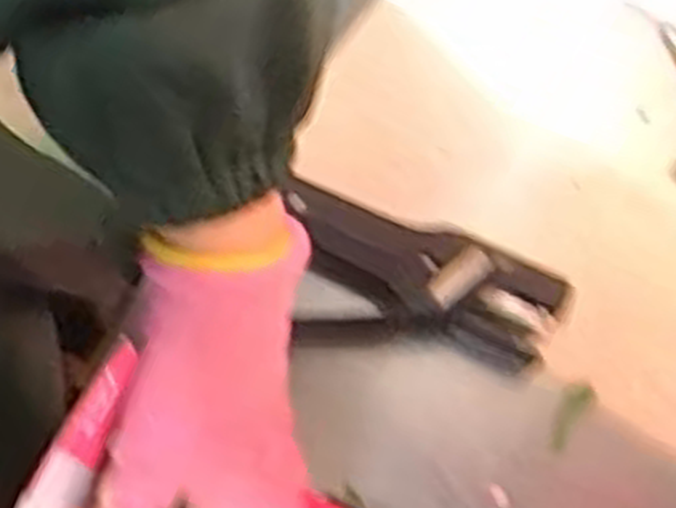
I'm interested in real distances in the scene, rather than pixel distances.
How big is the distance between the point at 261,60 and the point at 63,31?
59mm

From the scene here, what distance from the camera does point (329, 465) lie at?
1.807ft

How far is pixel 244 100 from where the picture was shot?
0.315 metres

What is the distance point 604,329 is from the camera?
1.906 ft

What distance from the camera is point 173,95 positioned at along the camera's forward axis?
12.20 inches

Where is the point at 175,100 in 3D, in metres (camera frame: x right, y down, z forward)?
(-0.048, -0.045, 0.311)

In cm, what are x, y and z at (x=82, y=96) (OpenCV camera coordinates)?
(-8.0, -4.9, 32.9)

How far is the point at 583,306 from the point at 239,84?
32.3 centimetres

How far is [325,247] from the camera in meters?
0.571

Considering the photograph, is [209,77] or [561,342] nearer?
[209,77]

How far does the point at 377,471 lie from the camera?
0.554 m

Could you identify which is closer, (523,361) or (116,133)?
(116,133)

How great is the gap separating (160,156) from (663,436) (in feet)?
1.166

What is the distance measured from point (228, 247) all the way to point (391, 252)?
0.221 meters

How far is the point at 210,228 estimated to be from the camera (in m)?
0.354

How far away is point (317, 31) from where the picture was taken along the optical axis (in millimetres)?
338

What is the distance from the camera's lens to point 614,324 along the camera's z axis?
0.583 meters

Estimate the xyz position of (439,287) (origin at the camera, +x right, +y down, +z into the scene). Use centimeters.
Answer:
(5.3, 1.8, 55.9)

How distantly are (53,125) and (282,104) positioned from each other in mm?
81

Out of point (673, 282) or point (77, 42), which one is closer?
point (77, 42)

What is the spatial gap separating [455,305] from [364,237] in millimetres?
61
